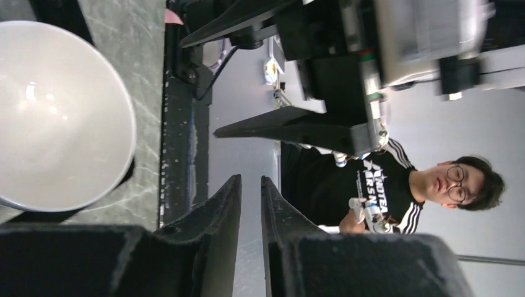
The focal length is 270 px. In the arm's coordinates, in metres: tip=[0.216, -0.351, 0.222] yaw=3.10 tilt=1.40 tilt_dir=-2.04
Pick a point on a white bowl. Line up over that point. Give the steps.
White bowl: at (51, 154)
Where the gripper would land: (102, 186)
Error right in the image ≈ -0.006 m
Error up in the image ≈ 0.026 m
Image right, in the arm's axes = (cos(yaw), sin(yaw)) = (cos(3.10), sin(3.10)) = (-0.999, 0.042)
Image up, in the arm's axes = (-sin(yaw), cos(yaw)) = (-0.042, -0.999)
Move = error right × image right + error up × image up = -0.006 × (-0.999, 0.042) + 0.026 × (-0.042, -0.999) = (0.005, -0.026) m
Target = tip + move = (0.216, -0.351) + (0.005, -0.026) = (0.221, -0.377) m
Distance to move = √(0.005² + (-0.026)²) = 0.026 m
Lined up to begin with (within 0.02 m)? 0.026 ≥ 0.02, so no
